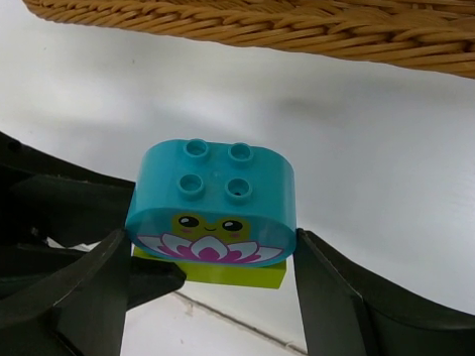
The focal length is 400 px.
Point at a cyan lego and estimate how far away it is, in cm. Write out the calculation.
Pixel: (213, 202)
Edges: (133, 195), (294, 210)
Apparent size = √((294 − 133)² + (210 − 195)²) = 162 px
Actual size ≈ 5.8 cm
Distance from the camera = focal length × actual size / apparent size = 400 × 5.8 / 162 = 14.3 cm
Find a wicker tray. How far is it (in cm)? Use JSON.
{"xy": [412, 0], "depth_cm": 18.8}
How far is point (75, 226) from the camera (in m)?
0.200
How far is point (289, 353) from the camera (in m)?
0.326
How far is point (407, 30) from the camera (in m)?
0.149
